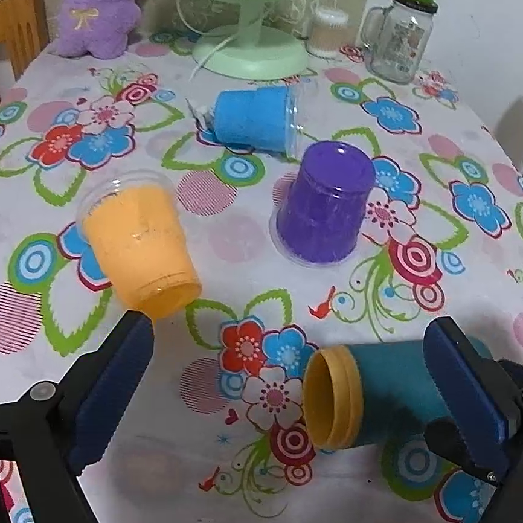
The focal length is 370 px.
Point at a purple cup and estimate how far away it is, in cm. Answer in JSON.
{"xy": [323, 207], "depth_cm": 25.3}
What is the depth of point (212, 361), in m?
0.23
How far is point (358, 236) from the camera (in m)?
0.29
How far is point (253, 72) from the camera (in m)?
0.48
